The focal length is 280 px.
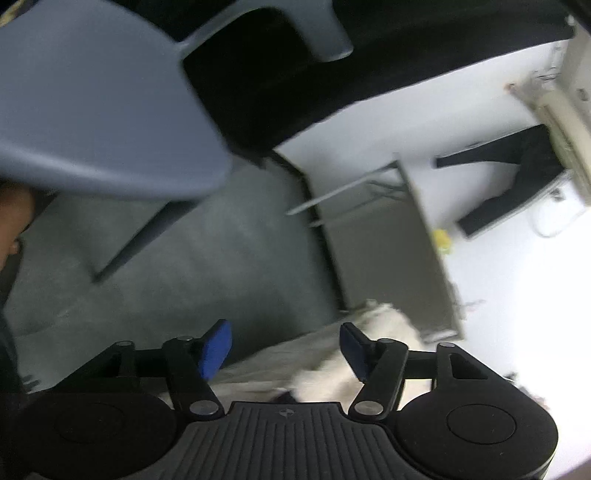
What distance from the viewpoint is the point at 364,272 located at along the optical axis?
5.728 feet

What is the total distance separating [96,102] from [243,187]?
3.849 ft

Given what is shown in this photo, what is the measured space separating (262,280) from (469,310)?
1.21 m

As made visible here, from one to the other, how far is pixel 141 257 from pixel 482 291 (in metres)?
1.73

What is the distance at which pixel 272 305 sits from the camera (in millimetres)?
1190

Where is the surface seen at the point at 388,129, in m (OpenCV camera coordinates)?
(0.699, -0.925, 1.636)

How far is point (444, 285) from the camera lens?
3.663 feet

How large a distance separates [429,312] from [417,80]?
130.6 centimetres

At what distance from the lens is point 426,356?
8.6cm

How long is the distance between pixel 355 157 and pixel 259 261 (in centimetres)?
113.7

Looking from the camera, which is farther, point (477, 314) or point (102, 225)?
point (477, 314)

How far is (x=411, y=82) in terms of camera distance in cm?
106.3

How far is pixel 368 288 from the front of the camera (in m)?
1.73

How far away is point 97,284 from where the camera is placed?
1.850ft

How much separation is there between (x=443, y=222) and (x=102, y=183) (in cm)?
174.8

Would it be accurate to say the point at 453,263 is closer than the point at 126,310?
No

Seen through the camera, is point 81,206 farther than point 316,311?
No

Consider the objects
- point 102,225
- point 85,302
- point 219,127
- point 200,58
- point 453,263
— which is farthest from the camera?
point 453,263

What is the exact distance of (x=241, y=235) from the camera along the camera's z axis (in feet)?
3.88

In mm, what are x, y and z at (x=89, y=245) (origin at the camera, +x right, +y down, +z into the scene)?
(-490, -49, 569)

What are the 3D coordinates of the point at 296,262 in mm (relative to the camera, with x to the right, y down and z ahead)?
(61, -15, 1533)

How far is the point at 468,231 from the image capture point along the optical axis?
4.475 ft

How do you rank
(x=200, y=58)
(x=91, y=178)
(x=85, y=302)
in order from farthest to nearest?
(x=200, y=58)
(x=85, y=302)
(x=91, y=178)
